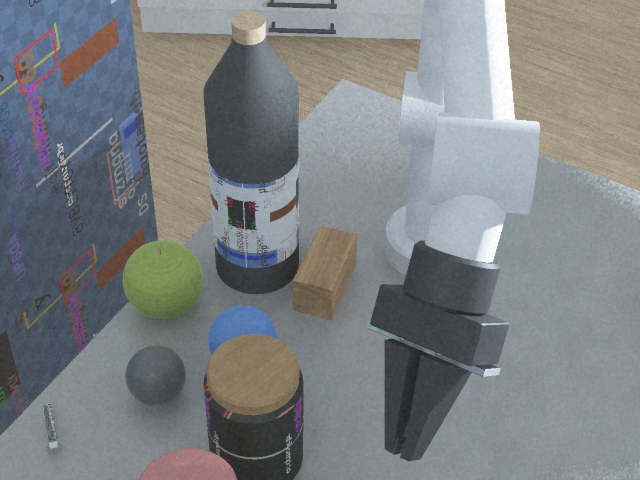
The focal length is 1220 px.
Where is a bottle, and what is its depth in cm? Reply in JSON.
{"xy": [253, 161], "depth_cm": 113.1}
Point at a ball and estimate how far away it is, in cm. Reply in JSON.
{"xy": [155, 375], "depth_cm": 112.2}
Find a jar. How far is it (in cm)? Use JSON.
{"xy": [255, 407], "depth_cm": 99.9}
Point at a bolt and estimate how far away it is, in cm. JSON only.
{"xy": [51, 432], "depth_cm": 112.6}
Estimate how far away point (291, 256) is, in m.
1.25
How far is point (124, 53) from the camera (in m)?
1.69
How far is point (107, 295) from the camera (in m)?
1.91
